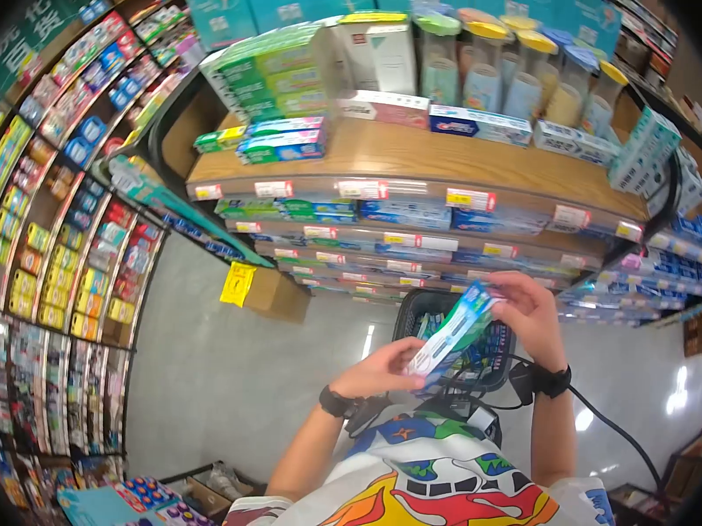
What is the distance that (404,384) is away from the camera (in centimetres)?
35.5

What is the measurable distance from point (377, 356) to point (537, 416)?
0.950ft

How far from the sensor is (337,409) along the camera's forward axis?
372 millimetres

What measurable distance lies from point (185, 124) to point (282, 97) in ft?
1.503

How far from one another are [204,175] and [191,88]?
0.883 feet

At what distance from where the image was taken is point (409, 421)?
42.8 centimetres

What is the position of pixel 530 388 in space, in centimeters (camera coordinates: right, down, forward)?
(26.4, 18.2, 29.7)

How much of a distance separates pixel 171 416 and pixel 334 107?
239.4 centimetres

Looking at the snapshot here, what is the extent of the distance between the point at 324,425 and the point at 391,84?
0.649 m

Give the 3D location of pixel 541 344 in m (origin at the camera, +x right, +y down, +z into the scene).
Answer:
(0.242, 0.102, 0.267)

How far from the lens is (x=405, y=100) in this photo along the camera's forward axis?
1.532 ft

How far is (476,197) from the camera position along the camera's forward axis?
445 millimetres

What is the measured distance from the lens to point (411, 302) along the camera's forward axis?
107.4 cm

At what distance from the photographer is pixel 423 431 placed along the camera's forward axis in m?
0.381

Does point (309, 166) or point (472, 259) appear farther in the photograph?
point (472, 259)

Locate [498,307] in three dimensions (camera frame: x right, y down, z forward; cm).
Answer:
(18.4, 5.5, 29.6)

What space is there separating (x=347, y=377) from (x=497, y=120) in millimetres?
541

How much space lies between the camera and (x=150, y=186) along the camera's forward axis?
0.656 metres

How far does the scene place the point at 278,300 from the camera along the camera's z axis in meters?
1.303
